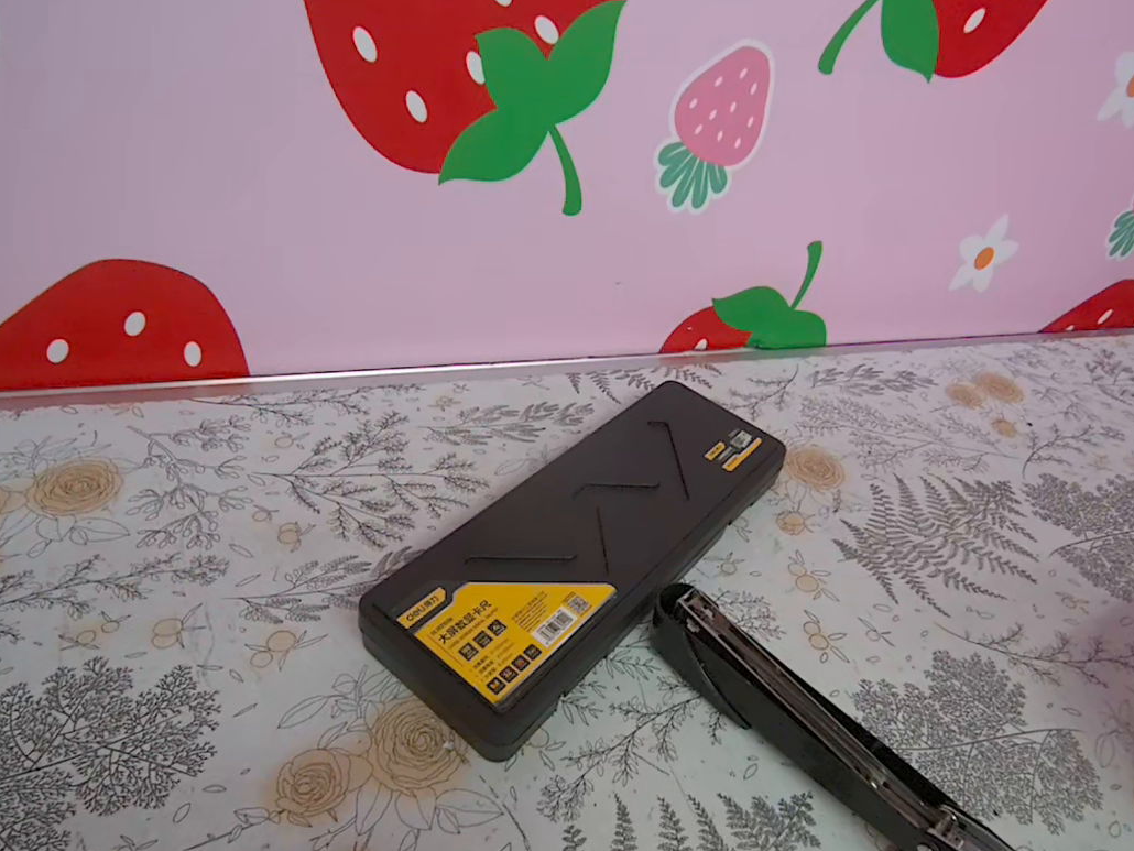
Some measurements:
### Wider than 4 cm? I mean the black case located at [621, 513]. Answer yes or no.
yes

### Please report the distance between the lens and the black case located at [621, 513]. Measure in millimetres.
Roughly 378 mm.

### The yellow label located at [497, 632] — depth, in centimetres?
Estimated at 31.4 cm.

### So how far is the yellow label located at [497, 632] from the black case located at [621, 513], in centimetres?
Looks like 9.6 cm.

